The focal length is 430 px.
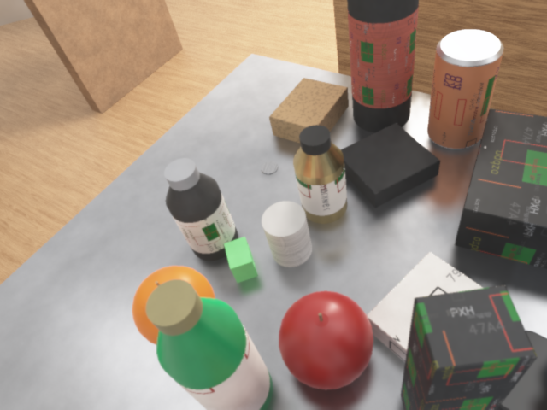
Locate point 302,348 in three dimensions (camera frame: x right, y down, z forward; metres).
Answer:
(0.022, 0.109, 0.328)

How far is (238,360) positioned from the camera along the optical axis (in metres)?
0.290

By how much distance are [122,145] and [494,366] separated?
169.7 centimetres

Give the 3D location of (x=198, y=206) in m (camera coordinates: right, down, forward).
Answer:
(-0.071, 0.001, 0.415)

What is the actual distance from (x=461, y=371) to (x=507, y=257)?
0.251 metres

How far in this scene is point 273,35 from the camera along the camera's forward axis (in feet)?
6.751

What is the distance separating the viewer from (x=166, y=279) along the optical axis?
0.389 metres

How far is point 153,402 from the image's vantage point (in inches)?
15.36

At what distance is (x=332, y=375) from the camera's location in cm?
32.4

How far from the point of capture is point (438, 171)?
489 millimetres

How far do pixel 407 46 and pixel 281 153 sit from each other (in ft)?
0.651

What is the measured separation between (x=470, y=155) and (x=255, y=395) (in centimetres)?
36.5

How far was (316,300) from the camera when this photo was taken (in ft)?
1.141

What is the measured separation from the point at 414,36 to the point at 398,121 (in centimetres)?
11.0

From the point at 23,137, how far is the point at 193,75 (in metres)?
0.760

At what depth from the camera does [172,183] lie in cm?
40.1

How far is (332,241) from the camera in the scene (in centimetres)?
46.4

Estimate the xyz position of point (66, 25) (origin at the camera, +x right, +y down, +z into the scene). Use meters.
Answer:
(-0.762, -0.663, 1.630)
